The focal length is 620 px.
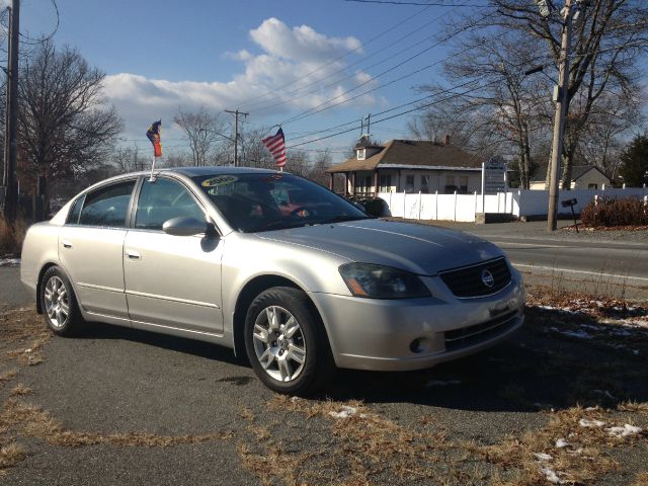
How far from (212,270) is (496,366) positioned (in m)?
2.20

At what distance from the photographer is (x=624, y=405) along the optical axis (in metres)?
3.74

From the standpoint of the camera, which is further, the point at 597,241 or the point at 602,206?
the point at 602,206

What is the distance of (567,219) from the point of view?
32781 mm

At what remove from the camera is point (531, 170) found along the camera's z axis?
58938 millimetres

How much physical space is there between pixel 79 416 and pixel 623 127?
40410mm

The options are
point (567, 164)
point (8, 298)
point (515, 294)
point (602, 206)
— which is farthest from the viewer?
point (567, 164)

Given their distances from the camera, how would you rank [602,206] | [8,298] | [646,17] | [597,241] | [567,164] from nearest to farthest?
[8,298]
[597,241]
[602,206]
[646,17]
[567,164]

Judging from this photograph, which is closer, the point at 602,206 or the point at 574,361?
the point at 574,361

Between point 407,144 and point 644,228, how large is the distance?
32.9 meters

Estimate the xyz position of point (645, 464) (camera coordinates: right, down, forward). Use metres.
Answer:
(1.56, 1.08, 3.03)

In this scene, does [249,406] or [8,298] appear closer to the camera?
[249,406]

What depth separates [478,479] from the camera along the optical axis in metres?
2.91

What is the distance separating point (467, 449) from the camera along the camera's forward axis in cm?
322

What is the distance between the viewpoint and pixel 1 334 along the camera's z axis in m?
6.14

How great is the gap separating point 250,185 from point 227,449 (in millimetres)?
2433

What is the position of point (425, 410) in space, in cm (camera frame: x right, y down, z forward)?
(62, 102, 378)

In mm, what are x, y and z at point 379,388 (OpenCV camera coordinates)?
(373, 983, 4211)

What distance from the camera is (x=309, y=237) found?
4.33 meters

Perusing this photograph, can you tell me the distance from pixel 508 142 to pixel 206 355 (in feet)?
134

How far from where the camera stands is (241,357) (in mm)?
5012

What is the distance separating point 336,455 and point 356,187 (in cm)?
5311

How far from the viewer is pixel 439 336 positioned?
3805 millimetres
